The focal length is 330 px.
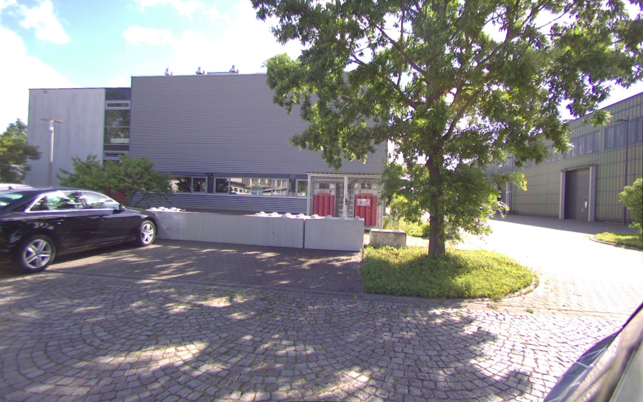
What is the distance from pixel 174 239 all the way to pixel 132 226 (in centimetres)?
181

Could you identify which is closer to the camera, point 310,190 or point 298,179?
point 310,190

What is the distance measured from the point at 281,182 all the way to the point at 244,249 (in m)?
16.8

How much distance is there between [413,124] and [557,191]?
126 feet

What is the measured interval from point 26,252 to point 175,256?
252 centimetres

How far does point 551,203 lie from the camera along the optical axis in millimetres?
38833

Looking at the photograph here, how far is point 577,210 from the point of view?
34499 mm

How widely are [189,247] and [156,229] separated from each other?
130cm

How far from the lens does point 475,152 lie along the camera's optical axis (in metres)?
6.95

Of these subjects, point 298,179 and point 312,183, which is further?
point 298,179

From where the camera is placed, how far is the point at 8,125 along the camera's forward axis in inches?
2274

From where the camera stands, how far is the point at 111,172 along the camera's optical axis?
16457mm

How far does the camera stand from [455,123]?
289 inches

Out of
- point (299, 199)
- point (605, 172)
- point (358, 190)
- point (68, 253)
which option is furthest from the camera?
point (605, 172)

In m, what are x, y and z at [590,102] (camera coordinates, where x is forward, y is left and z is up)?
(5.39, -4.43, 1.48)

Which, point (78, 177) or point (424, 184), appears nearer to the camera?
point (424, 184)

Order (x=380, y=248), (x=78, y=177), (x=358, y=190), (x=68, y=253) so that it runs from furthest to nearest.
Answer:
1. (x=78, y=177)
2. (x=358, y=190)
3. (x=380, y=248)
4. (x=68, y=253)

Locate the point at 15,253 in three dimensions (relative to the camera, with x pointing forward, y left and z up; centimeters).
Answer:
(541, 490, -89)

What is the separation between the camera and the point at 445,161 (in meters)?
6.99

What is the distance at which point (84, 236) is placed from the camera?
6.61 metres

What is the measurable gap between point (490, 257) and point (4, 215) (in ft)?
30.4

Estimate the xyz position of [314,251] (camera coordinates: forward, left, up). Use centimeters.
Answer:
(860, 7, -134)

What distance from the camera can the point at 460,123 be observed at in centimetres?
809
